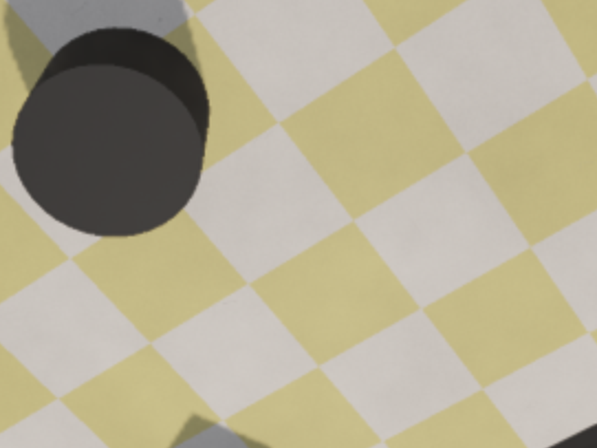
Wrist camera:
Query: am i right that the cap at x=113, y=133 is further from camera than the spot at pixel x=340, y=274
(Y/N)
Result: N
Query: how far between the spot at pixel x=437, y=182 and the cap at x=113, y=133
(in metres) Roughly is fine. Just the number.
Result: 0.09
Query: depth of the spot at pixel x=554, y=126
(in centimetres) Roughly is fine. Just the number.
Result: 24
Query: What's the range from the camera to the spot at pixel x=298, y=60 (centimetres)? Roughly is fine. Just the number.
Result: 23
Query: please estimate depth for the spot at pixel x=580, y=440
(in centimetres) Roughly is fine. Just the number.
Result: 29
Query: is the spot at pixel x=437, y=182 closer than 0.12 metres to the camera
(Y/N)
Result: N
